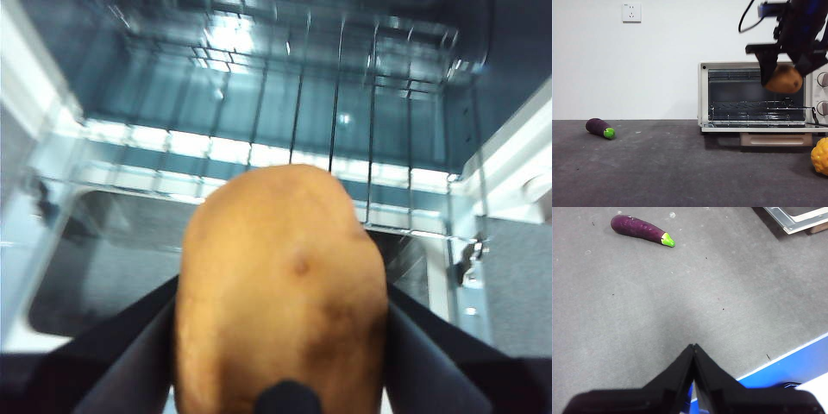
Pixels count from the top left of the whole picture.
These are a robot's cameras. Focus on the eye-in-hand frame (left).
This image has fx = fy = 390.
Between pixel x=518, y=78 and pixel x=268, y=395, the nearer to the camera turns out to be pixel x=268, y=395.
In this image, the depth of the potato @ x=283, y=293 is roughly 8.1 cm.
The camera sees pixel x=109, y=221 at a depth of 28.2 cm.
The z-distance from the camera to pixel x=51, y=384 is 6.0 cm.
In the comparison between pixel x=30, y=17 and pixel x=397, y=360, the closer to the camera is pixel x=397, y=360.
